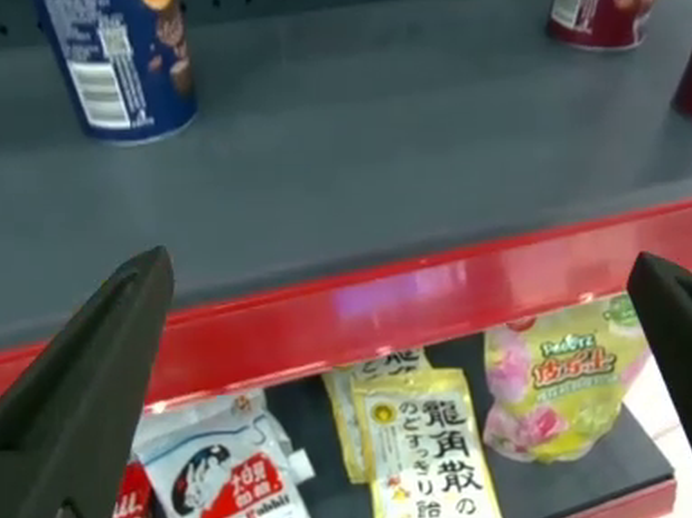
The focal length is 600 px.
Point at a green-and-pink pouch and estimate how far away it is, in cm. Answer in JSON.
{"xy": [561, 383], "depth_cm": 57.8}
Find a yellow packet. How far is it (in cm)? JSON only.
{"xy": [420, 453], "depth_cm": 61.6}
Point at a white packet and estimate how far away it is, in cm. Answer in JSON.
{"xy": [226, 495], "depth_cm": 57.1}
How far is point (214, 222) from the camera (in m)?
0.269
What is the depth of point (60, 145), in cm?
32.9
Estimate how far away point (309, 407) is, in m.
0.681
